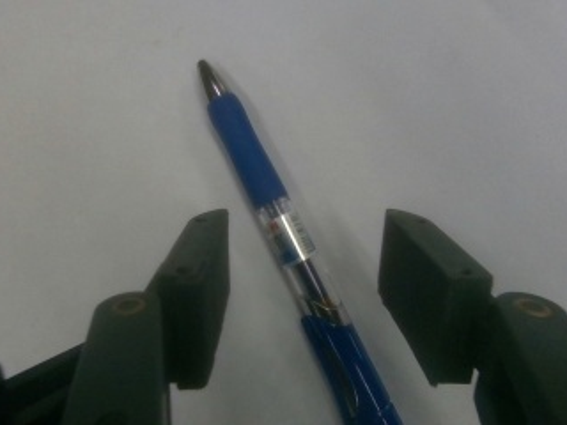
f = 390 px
- depth of the point at (x=399, y=78): 14 cm
- depth to the point at (x=6, y=319): 12 cm
- depth reading for the point at (x=403, y=289): 9 cm
- depth reading for the point at (x=362, y=282): 13 cm
- the blue pen near (x=250, y=151) depth: 12 cm
